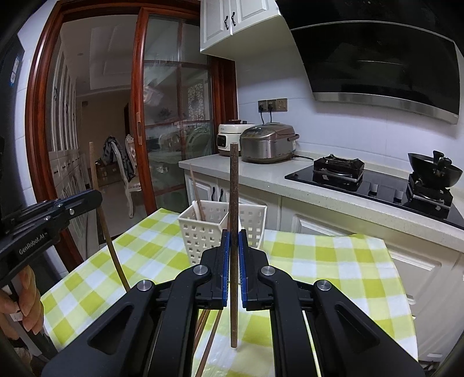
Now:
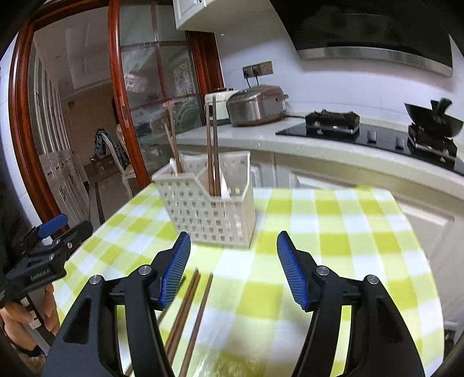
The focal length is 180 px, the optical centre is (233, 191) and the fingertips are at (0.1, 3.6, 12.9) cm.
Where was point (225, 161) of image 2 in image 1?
[243, 210]
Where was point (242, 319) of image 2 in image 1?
[248, 345]
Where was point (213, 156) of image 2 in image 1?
[234, 207]
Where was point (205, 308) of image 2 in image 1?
[216, 334]
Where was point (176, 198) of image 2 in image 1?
[197, 240]
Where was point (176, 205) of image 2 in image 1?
[195, 245]
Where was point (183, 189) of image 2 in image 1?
[205, 233]
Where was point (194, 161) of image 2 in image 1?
[214, 205]
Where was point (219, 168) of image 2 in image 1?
[238, 218]
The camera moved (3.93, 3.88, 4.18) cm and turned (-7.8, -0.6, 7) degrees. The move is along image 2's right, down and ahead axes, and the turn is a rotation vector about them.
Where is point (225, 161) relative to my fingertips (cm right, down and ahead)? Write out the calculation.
Same point in image 1: (243, 210)
Lens distortion: small
Corrected for the turn = (243, 210) rotated by (7.8, 0.6, -7) degrees = (246, 184)
Parallax in y = 184 - 161 = 23 px
Pixels from centre = 184 - 191 = -7 px
Depth = (focal length * move down - pixels from centre * move ahead) / parallax = (180 * 3.88 - (-7) * 4.18) / 23 = (698.4 - (-29.26)) / 23 = 727.66 / 23 = 31.6 cm
Right of the camera ≈ -1.4 cm
Down from the camera ≈ -5.5 cm
Offset = (right, down, depth) - fingertips = (-1.4, -5.5, 31.6) - (0.1, 3.6, 12.9) = (-1.5, -9.1, 18.7) cm
Is that point where the fingertips would close? no
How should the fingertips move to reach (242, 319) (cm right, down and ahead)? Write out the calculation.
Same point in image 1: (248, 345)
Lens distortion: too large to triangulate
Depth ≈ 19.0 cm
Right of the camera ≈ 1.2 cm
Down from the camera ≈ 16.6 cm
Offset = (right, down, depth) - fingertips = (1.2, 16.6, 19.0) - (0.1, 3.6, 12.9) = (1.1, 13.0, 6.1) cm
Is that point where the fingertips would close? no
